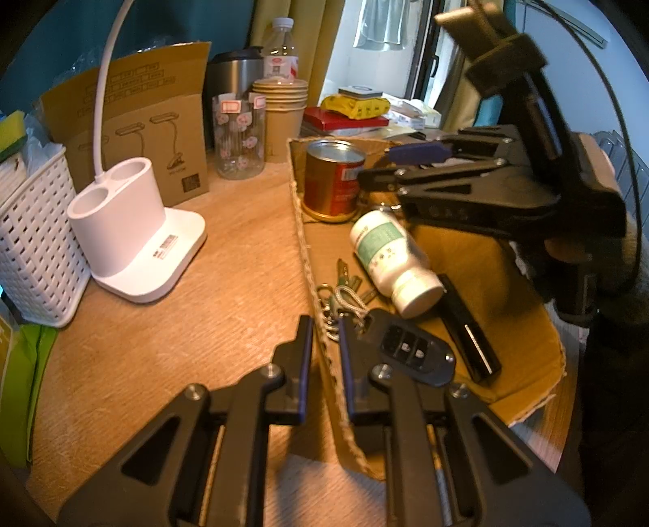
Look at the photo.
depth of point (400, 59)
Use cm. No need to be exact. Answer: Roughly 113 cm from the viewpoint.
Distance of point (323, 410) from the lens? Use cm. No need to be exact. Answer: The depth is 12 cm.
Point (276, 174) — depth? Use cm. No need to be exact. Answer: That's 30 cm.
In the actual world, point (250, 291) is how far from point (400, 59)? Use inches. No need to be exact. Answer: Just about 67 in.
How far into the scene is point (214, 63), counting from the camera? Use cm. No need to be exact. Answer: Depth: 23 cm.
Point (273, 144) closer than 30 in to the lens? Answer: Yep
